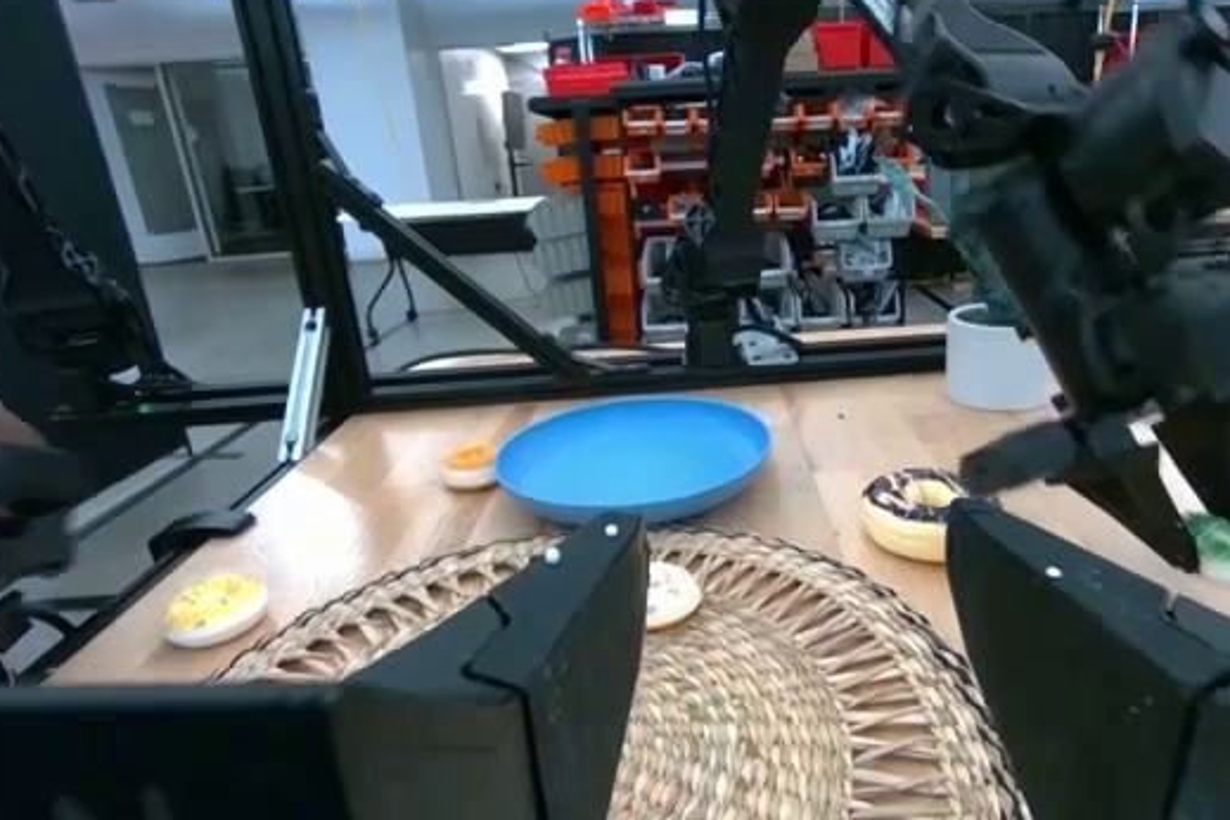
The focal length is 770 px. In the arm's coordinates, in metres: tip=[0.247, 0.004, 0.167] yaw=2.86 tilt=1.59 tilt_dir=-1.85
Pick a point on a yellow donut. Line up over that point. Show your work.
Yellow donut: at (908, 496)
Spot straight below the gripper: below the picture
Gap right in the picture ~ 0.085 m
Gap up in the picture ~ 0.316 m
Picture right, in the arm's axes = (cos(yaw), sin(yaw)) = (cos(2.86), sin(2.86)) = (-0.961, 0.278)
Picture up, in the arm's axes = (-sin(yaw), cos(yaw)) = (-0.278, -0.961)
Move = gap right * picture right + gap up * picture up = 0.085 * (-0.961, 0.278) + 0.316 * (-0.278, -0.961) = (-0.170, -0.280) m
Goal = tip + move = (0.247, 0.004) + (-0.170, -0.280) = (0.077, -0.276) m
Distance to move = sqrt((-0.170)**2 + (-0.280)**2) = 0.328 m
Lined up before the move (within 0.02 m)? 0.328 >= 0.02, so no
